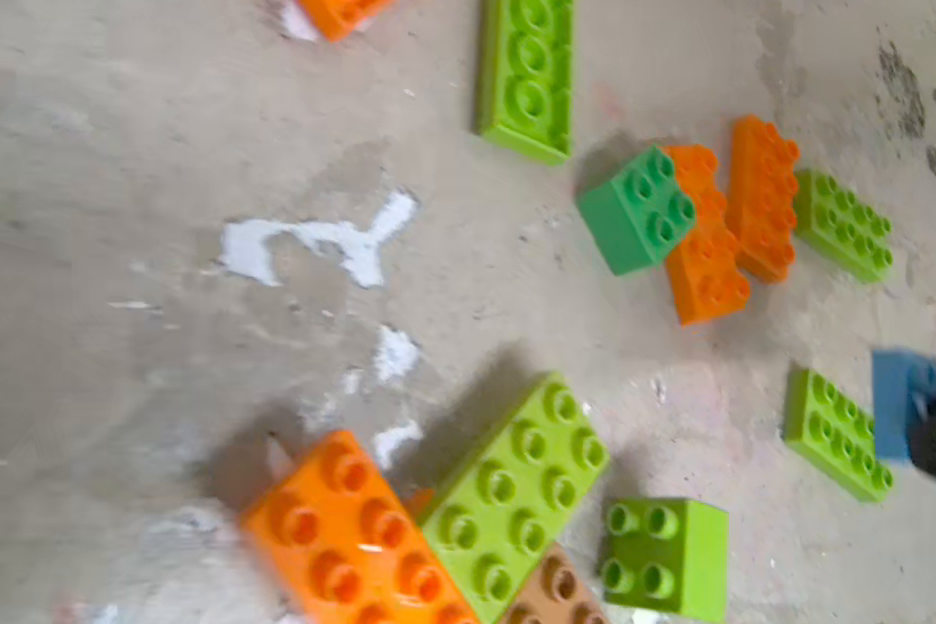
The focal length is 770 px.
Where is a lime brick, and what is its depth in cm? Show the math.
Location: (668, 535)
Opposite edges: (603, 551), (726, 563)
Size in the image = sqrt((726 - 603)**2 + (563 - 551)**2) = 124 px
Actual size ~ 3.7 cm
Distance from the camera = focal length * actual size / size in the image = 770 * 3.7 / 124 = 23.0 cm
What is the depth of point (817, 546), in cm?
32.1
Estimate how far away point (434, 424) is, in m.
0.22
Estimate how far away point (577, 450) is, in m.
0.23
